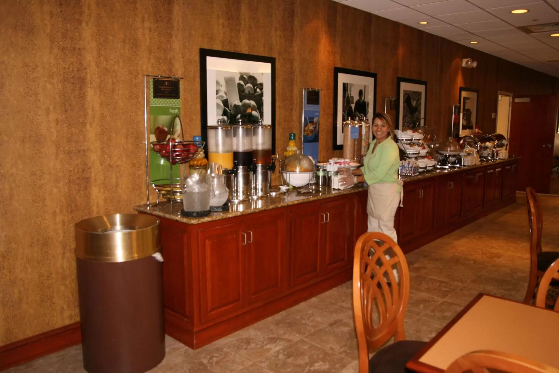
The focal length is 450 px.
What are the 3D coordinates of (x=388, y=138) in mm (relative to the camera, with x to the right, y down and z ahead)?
(953, -418, 3988)

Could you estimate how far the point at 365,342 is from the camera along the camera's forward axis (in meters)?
1.87

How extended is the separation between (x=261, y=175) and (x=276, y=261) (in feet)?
2.37

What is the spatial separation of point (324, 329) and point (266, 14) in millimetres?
2772

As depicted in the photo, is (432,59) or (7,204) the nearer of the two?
(7,204)

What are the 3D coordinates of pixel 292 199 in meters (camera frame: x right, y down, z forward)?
(0.11, 0.10, 3.61)

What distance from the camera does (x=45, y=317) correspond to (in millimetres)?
2996

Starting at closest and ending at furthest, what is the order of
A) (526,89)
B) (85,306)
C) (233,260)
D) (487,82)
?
(85,306), (233,260), (487,82), (526,89)

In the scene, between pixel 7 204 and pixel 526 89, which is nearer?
pixel 7 204

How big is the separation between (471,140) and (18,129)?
6653mm

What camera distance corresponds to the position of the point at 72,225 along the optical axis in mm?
3045

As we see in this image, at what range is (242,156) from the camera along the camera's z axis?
365cm

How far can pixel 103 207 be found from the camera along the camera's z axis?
318 cm

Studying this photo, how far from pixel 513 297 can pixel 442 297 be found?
64 centimetres

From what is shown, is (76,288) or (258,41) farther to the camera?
(258,41)

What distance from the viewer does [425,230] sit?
219 inches

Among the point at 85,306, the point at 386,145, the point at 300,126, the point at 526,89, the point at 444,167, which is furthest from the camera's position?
the point at 526,89

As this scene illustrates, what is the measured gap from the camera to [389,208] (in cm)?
403

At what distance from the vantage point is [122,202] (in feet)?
10.8

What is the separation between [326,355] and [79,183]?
78.9 inches

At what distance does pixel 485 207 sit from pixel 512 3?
343cm

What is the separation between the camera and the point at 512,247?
5637 mm

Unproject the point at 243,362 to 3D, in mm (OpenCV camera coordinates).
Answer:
(-233, 1123, 2900)
